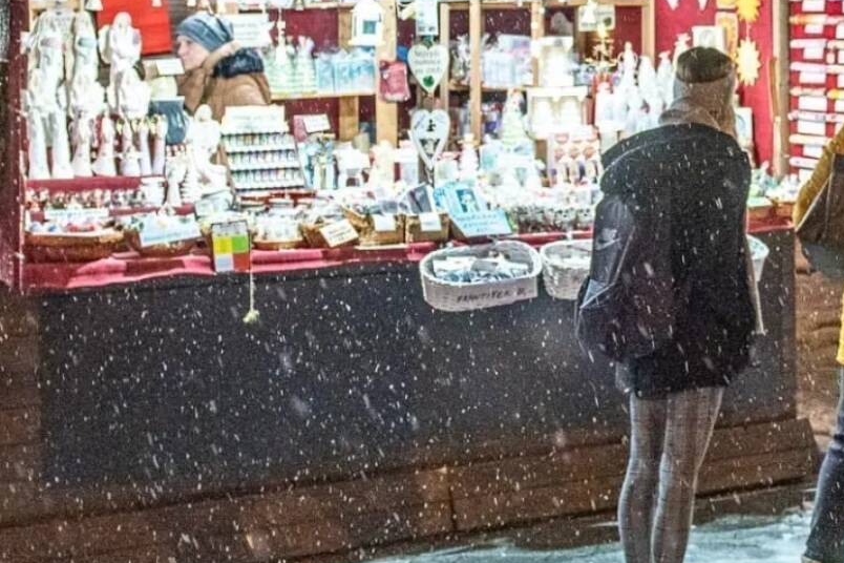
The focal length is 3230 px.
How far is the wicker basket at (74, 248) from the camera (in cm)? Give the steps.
Edges: (23, 247), (124, 244)
Actual size ≈ 39.7 cm
Apparent size = √((124 − 23)² + (247 − 244)²) = 101 px
Distance from the camera = focal length × actual size / apparent size = 3230 × 39.7 / 101 = 1269.6 cm
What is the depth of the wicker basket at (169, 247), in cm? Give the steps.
Edges: (124, 236), (198, 244)
Actual size ≈ 30.0 cm
Apparent size = √((198 − 124)² + (244 − 236)²) = 74 px
Distance from the camera = focal length × actual size / apparent size = 3230 × 30.0 / 74 = 1309.5 cm
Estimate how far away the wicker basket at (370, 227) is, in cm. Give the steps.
Edges: (345, 218), (405, 218)
Actual size ≈ 26.0 cm
Apparent size = 405 − 345 = 60 px
Distance from the camera = focal length × actual size / apparent size = 3230 × 26.0 / 60 = 1399.7 cm
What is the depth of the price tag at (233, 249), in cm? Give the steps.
Edges: (231, 219), (231, 272)
Actual size ≈ 21.3 cm
Apparent size = 272 − 219 = 53 px
Distance from the camera = focal length × actual size / apparent size = 3230 × 21.3 / 53 = 1298.1 cm
